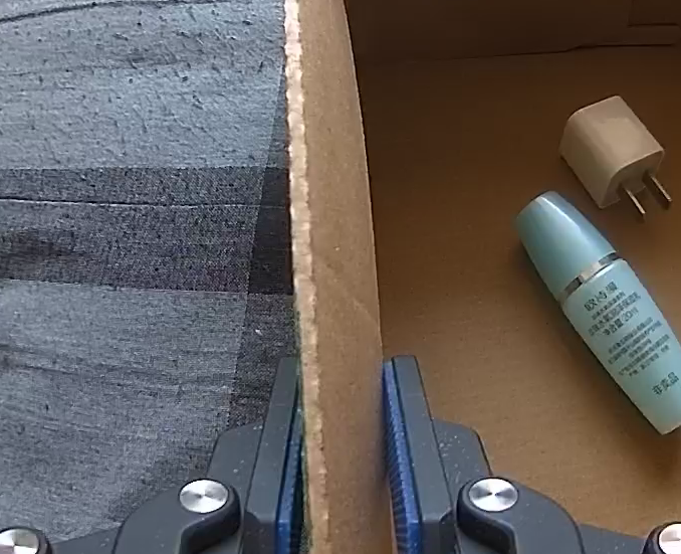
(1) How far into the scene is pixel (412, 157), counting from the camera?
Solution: It's roughly 230 mm from the lens.
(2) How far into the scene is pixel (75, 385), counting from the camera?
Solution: It's roughly 201 mm from the lens.
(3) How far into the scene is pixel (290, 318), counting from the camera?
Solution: It's roughly 209 mm from the lens.
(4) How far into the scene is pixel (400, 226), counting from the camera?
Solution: It's roughly 218 mm from the lens.
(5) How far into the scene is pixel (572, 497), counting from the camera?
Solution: It's roughly 174 mm from the lens.
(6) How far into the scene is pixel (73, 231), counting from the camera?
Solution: It's roughly 229 mm from the lens.
